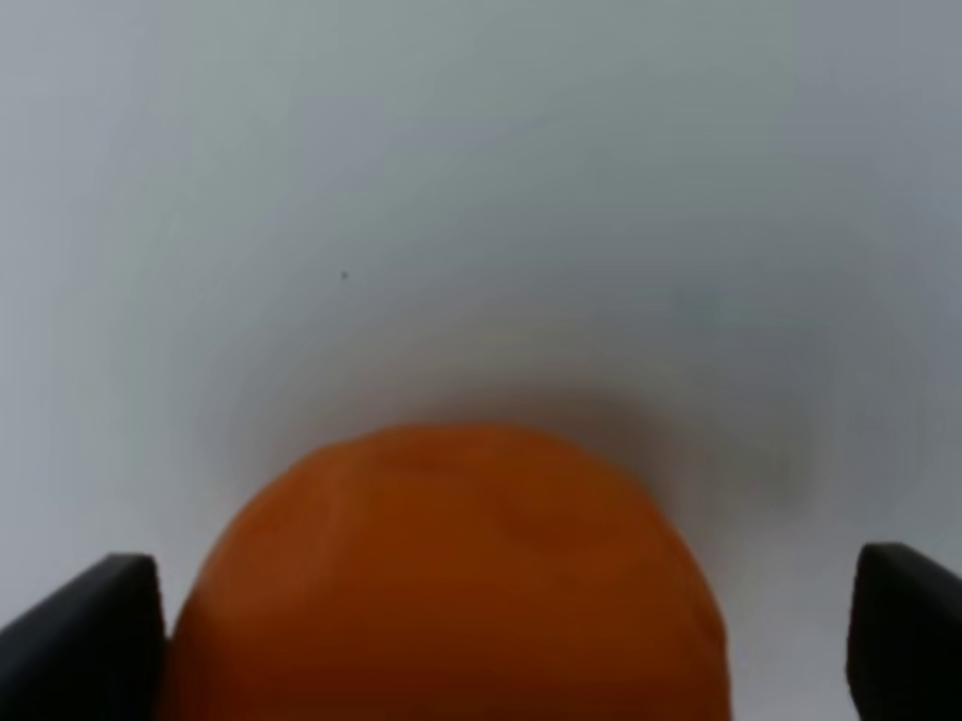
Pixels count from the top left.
**Please tell me how far I should go up or down in the tool frame to center on the orange.**
1.3cm up

